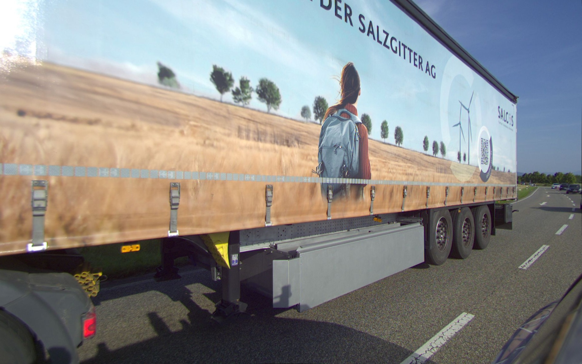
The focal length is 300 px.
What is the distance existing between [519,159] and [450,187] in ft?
18.4

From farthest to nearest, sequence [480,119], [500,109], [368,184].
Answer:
[500,109], [480,119], [368,184]

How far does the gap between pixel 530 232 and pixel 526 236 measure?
0.87m

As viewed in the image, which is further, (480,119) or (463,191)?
(480,119)

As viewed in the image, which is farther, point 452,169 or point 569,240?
point 569,240

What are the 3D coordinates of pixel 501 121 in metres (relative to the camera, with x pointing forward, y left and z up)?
(7.55, -5.38, 1.37)

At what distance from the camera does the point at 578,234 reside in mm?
8860

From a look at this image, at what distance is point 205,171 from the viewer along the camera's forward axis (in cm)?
206

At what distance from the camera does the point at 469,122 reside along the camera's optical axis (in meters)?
5.89

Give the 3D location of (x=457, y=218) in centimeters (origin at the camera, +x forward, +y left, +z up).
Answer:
(583, -331, -75)

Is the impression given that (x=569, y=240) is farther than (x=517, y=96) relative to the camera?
No

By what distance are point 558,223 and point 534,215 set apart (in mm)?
2809

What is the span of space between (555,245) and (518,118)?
3.66 m

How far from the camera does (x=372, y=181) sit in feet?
11.1

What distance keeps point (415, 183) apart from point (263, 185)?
2.68 m

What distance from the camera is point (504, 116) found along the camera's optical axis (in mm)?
7774

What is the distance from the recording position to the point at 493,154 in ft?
22.7

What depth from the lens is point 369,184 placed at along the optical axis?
12.5 feet

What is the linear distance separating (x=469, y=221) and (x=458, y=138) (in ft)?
5.74

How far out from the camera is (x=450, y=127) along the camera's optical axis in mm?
5235

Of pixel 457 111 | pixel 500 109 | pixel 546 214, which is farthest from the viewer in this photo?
pixel 546 214

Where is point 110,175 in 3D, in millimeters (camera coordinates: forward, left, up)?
(1689, 991, 14)

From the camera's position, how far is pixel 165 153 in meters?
2.29
